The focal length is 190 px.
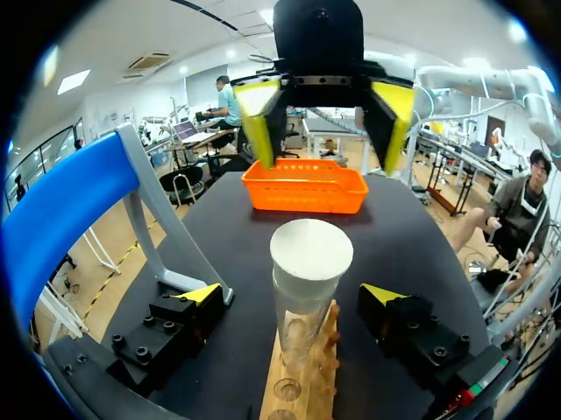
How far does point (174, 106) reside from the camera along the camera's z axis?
80.65 inches

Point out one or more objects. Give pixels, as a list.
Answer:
- white stopper (312, 249)

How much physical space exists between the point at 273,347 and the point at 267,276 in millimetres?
133

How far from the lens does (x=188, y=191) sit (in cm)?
118.0

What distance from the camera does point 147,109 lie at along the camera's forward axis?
318.8 centimetres

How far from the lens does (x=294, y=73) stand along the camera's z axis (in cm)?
10.1

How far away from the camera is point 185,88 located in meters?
4.213

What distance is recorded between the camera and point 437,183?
2432 millimetres

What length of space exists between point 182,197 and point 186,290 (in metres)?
1.085

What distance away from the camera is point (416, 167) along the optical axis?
299.3cm

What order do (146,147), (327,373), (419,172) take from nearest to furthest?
(327,373) → (146,147) → (419,172)

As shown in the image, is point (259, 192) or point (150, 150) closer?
point (259, 192)

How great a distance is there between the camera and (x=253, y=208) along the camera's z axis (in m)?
0.468

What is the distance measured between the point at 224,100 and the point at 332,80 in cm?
241.3

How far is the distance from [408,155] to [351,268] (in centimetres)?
229.5

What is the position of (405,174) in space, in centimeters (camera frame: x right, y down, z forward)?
(150.5, -57.5, 203.7)

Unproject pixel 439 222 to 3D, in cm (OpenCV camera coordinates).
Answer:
(166.3, 4.4, 157.3)

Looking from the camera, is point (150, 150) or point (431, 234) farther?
point (150, 150)
